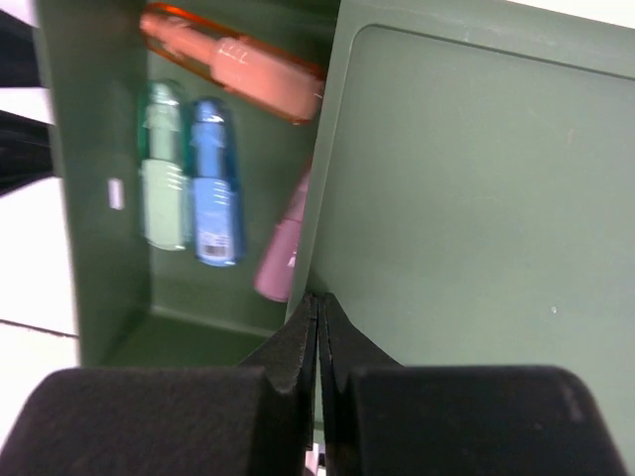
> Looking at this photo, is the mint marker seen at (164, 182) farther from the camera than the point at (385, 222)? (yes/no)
Yes
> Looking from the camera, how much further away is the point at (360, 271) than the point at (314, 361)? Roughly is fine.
Around 54 millimeters
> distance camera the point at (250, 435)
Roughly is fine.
Around 32 millimeters
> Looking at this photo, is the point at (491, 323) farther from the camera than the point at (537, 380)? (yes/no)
Yes
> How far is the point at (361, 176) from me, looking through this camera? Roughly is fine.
Around 129 millimeters
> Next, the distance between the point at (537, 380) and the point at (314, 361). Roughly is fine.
Around 62 millimeters
